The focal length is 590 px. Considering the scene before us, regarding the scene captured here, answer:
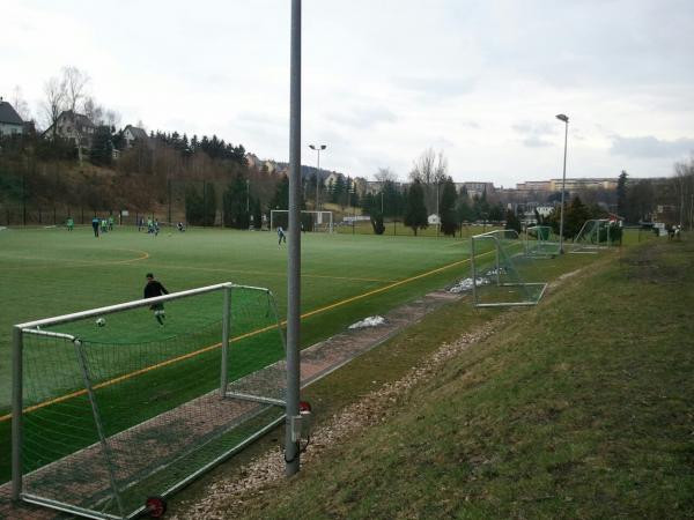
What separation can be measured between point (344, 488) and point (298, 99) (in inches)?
160

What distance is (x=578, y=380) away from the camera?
7.10 metres

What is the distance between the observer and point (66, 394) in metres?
9.55

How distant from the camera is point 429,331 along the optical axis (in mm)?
14492

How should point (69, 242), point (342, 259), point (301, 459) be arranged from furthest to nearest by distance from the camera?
point (69, 242)
point (342, 259)
point (301, 459)

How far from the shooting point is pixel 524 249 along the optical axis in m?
30.7

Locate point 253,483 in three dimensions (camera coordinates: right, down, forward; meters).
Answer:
(-1.09, 2.63, 6.92)

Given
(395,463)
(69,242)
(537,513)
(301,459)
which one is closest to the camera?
(537,513)

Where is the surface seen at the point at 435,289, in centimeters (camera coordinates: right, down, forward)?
(336, 112, 2242)

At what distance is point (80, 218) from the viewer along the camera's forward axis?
79.0m

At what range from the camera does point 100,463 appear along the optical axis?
7094 millimetres

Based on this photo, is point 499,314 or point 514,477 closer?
point 514,477

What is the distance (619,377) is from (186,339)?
8769 mm

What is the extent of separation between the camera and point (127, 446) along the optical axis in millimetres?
7594

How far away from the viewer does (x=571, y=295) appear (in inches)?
567

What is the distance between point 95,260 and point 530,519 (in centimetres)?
2964

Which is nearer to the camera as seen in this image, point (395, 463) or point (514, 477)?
point (514, 477)

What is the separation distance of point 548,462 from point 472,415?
1.70 m

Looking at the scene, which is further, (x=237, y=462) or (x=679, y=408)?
(x=237, y=462)

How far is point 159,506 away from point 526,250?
27.0 m

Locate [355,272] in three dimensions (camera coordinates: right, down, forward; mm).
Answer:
(403, 564, 27375)

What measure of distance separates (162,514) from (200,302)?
31.5 feet

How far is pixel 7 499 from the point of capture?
6312 mm
